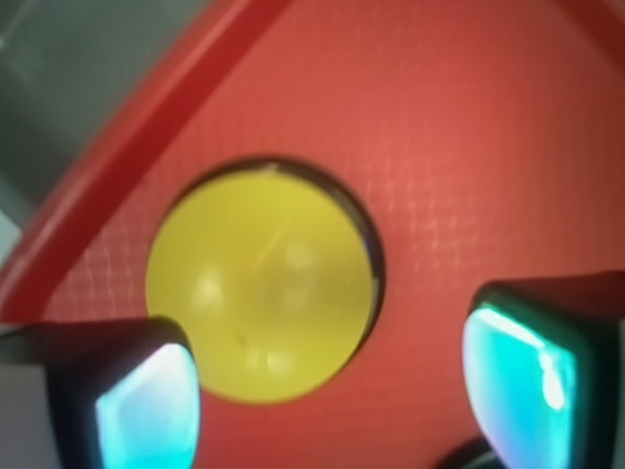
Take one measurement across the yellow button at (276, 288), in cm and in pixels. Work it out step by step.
Real size ≈ 7.3 cm
Edge pixels: (199, 182), (336, 372)
Apparent size = √((336 − 199)² + (372 − 182)²) = 234 px
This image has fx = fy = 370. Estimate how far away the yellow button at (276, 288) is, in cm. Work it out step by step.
Distance = focal length × real size ÷ apparent size = 370 × 7.3 ÷ 234 = 11.5 cm
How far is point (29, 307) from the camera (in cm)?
13.5
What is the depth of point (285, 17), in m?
0.14
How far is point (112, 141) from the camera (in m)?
0.12
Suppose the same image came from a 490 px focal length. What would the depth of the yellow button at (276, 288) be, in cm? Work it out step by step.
Distance = focal length × real size ÷ apparent size = 490 × 7.3 ÷ 234 = 15.3 cm
